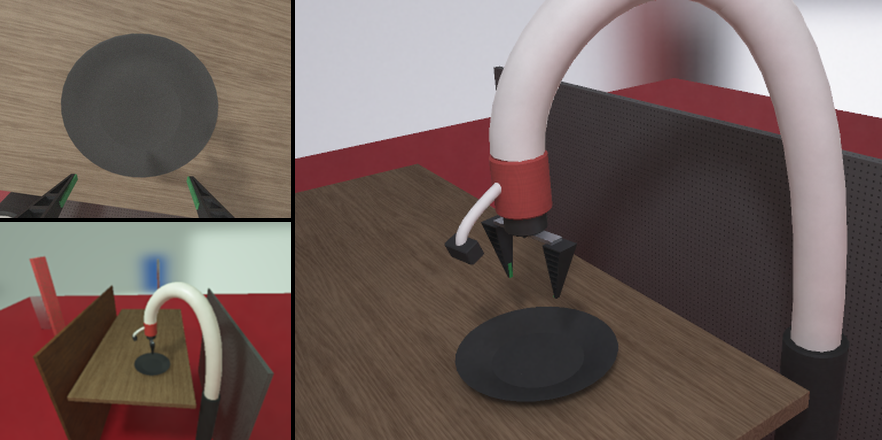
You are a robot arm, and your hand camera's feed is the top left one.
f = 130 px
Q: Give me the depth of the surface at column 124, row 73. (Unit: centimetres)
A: 19.2
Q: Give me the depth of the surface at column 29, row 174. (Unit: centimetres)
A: 27.0
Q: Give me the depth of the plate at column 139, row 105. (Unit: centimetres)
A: 21.1
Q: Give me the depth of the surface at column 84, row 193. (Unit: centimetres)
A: 29.1
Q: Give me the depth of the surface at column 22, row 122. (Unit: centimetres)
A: 22.6
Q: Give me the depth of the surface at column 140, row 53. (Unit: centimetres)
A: 17.4
